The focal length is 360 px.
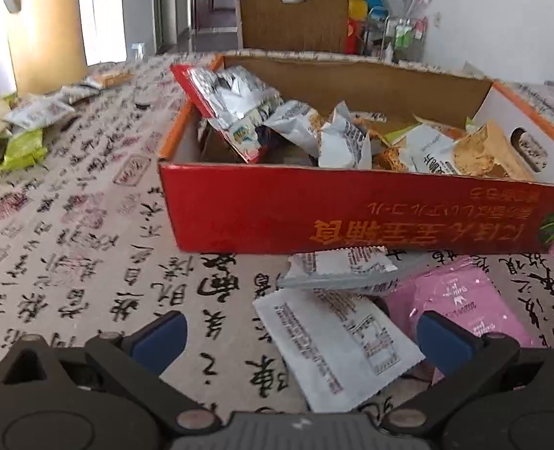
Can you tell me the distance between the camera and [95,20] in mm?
2152

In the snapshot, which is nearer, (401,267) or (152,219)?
(401,267)

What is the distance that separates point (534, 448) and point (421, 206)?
0.18 metres

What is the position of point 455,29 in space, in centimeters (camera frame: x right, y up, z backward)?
(87.2, 98.3, -145.7)

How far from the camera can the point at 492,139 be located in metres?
0.23

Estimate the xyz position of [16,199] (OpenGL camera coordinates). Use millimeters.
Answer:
(-247, 24, -276)

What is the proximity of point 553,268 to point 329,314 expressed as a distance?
0.20 m

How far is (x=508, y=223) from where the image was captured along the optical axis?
0.21 metres

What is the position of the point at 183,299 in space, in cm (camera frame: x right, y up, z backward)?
(-5.6, -4.4, -20.8)

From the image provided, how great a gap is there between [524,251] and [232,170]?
22.7cm

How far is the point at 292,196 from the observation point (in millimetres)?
200

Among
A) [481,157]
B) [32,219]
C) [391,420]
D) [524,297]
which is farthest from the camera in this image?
[32,219]

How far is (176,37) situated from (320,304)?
13.966ft

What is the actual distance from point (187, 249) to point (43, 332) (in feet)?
0.37

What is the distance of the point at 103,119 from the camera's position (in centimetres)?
40.0

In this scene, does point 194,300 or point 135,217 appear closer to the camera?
point 194,300

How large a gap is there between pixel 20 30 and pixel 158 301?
0.53m

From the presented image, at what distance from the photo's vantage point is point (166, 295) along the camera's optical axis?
0.688 ft

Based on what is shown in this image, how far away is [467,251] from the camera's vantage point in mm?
235

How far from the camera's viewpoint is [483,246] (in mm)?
231

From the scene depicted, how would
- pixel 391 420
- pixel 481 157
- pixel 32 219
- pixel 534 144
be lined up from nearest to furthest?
pixel 391 420
pixel 481 157
pixel 32 219
pixel 534 144

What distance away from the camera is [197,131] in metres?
0.26

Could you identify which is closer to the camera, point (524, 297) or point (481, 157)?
point (524, 297)
